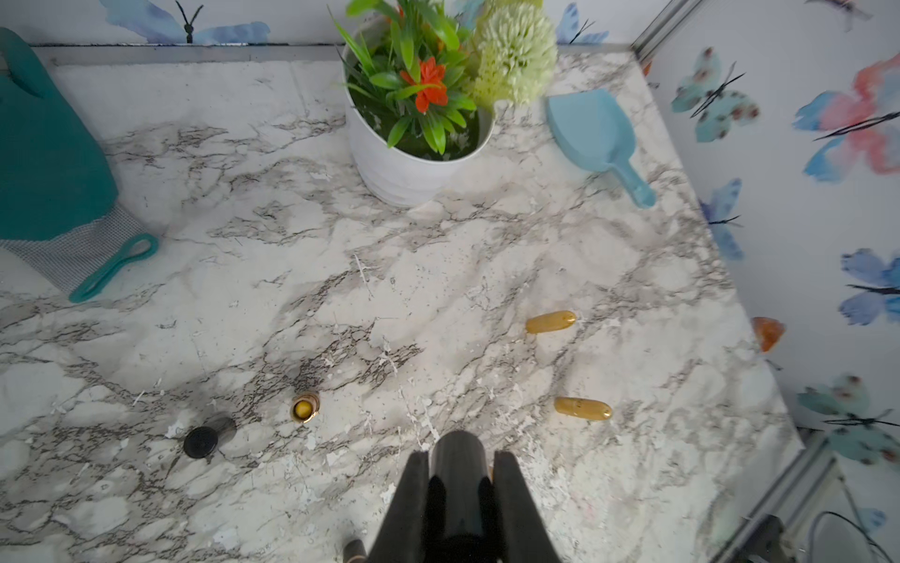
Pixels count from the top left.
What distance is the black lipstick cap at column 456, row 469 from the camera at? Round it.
~3 in.
